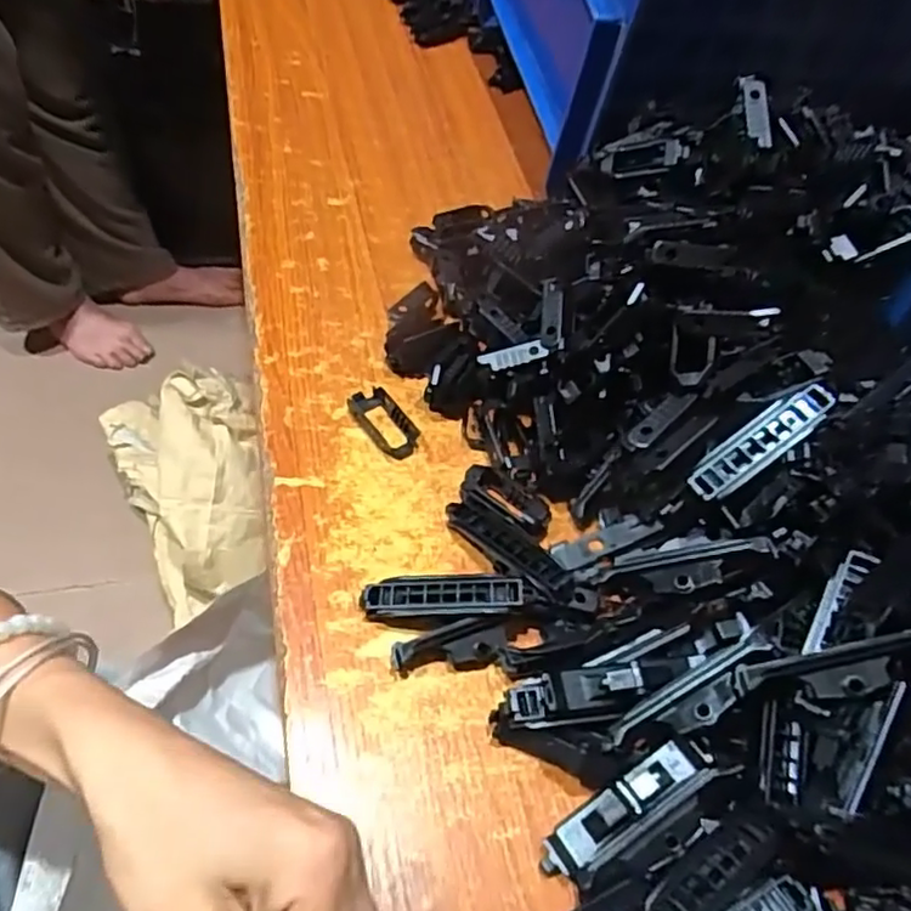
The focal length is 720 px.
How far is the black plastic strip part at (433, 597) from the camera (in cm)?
34.2
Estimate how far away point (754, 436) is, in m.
0.33
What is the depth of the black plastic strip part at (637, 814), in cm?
28.9
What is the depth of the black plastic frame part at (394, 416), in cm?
42.3
